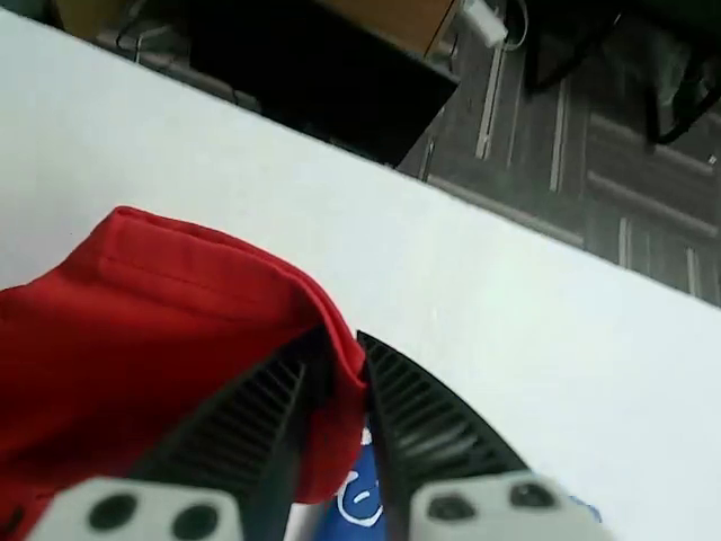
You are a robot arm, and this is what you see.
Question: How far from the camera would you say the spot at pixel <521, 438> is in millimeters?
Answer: 338 mm

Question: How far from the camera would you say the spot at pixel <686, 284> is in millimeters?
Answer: 1278 mm

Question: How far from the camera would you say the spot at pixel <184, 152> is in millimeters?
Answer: 346 mm

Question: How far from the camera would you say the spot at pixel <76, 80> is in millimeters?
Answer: 345 mm

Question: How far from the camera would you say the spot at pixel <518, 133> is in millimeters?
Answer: 1316 mm

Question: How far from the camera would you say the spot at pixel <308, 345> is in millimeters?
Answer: 125 mm

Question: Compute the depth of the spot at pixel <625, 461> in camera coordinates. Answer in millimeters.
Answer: 352 mm

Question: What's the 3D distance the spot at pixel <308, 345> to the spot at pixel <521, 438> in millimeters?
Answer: 259 mm

